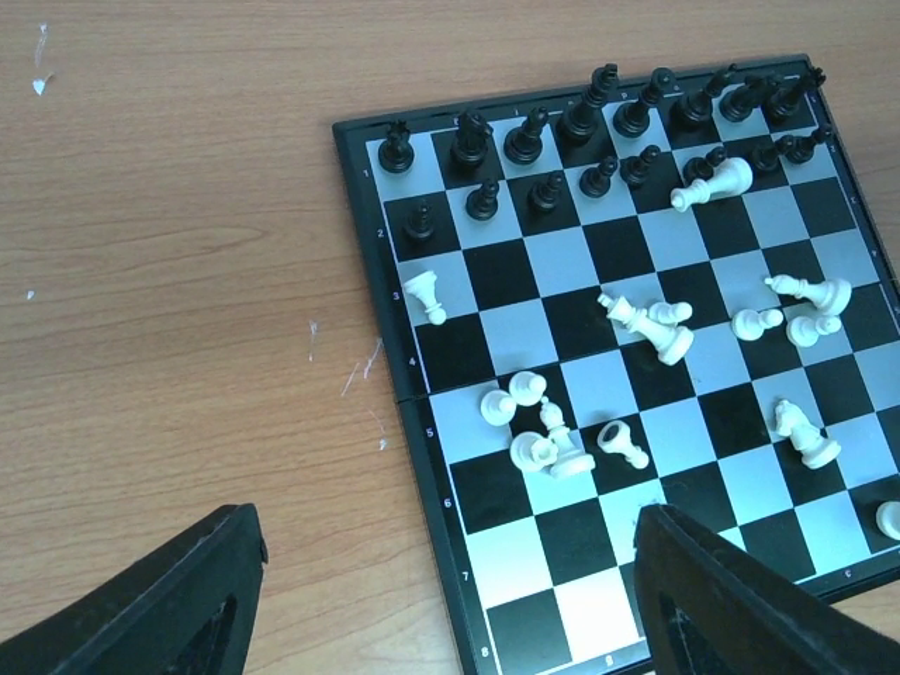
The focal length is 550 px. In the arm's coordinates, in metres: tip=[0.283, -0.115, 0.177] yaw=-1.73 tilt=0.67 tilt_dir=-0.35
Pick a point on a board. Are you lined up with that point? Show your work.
Board: pixel (532, 547)
Going straight down, the gripper lands at: (396, 491)
Gap right in the picture: about 0.060 m
Gap up in the picture: about -0.024 m
Picture right, in the arm's axes = (cos(yaw), sin(yaw)) = (cos(-1.73), sin(-1.73)) = (-0.159, -0.987)
Picture up, in the arm's axes = (-sin(yaw), cos(yaw)) = (0.987, -0.159)
Move = gap right * picture right + gap up * picture up = 0.060 * (-0.159, -0.987) + (-0.024) * (0.987, -0.159) = (-0.033, -0.055) m
Target = tip + move = (0.283, -0.115) + (-0.033, -0.055) = (0.250, -0.170) m
Distance to move = sqrt((-0.033)^2 + (-0.055)^2) = 0.064 m
Lined up (within 0.02 m)? 0.064 >= 0.02, so no
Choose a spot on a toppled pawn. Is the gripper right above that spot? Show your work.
Toppled pawn: pixel (595, 183)
Going straight down, the gripper lands at: (396, 491)
Gap right in the picture: about 0.095 m
Gap up in the picture: about 0.150 m
Picture right, in the arm's axes = (cos(yaw), sin(yaw)) = (cos(-1.73), sin(-1.73)) = (-0.159, -0.987)
Picture up, in the arm's axes = (-sin(yaw), cos(yaw)) = (0.987, -0.159)
Move = gap right * picture right + gap up * picture up = 0.095 * (-0.159, -0.987) + 0.150 * (0.987, -0.159) = (0.133, -0.118) m
Target = tip + move = (0.283, -0.115) + (0.133, -0.118) = (0.416, -0.233) m
Distance to move = sqrt(0.133^2 + (-0.118)^2) = 0.178 m
Lined up (within 0.02 m)? 0.178 >= 0.02, so no
